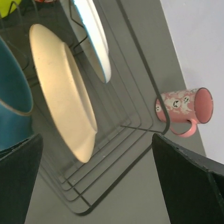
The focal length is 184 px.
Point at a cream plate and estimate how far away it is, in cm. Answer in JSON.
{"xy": [62, 94], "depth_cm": 18.5}
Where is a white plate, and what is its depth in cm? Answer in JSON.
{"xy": [93, 37], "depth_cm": 19.0}
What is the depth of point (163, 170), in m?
0.123
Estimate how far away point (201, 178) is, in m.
0.078
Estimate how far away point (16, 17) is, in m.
0.317
